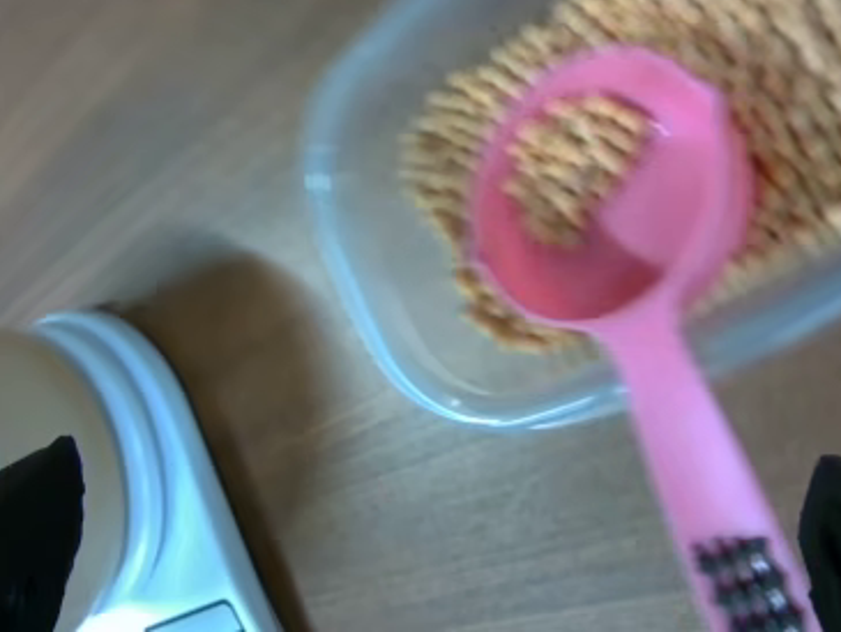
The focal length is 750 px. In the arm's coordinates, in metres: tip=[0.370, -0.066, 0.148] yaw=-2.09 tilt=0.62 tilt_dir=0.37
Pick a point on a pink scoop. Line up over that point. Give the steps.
Pink scoop: at (618, 264)
Spot straight below the gripper: (627, 354)
Offset right in the image: about -0.014 m
Offset up in the image: about 0.016 m
Image right, in the arm's axes = (cos(yaw), sin(yaw)) = (cos(-2.09), sin(-2.09)) = (-0.496, -0.868)
Image up, in the arm's axes = (-sin(yaw), cos(yaw)) = (0.868, -0.496)
Move = offset right * image right + offset up * image up = -0.014 * (-0.496, -0.868) + 0.016 * (0.868, -0.496) = (0.021, 0.004) m
New position = tip + move = (0.370, -0.066) + (0.021, 0.004) = (0.391, -0.062) m
Length of the move = sqrt(0.021^2 + 0.004^2) = 0.021 m
Lined up before the move (within 0.02 m)? 0.021 >= 0.02, so no
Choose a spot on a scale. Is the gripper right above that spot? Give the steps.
Scale: at (187, 587)
Spot straight below the gripper: (627, 354)
Offset right in the image: about -0.214 m
Offset up in the image: about -0.144 m
Image right, in the arm's axes = (cos(yaw), sin(yaw)) = (cos(-2.09), sin(-2.09)) = (-0.496, -0.868)
Image up, in the arm's axes = (-sin(yaw), cos(yaw)) = (0.868, -0.496)
Move = offset right * image right + offset up * image up = -0.214 * (-0.496, -0.868) + (-0.144) * (0.868, -0.496) = (-0.019, 0.257) m
New position = tip + move = (0.370, -0.066) + (-0.019, 0.257) = (0.351, 0.191) m
Length of the move = sqrt((-0.019)^2 + 0.257^2) = 0.258 m
Lined up (within 0.02 m)? 0.258 >= 0.02, so no
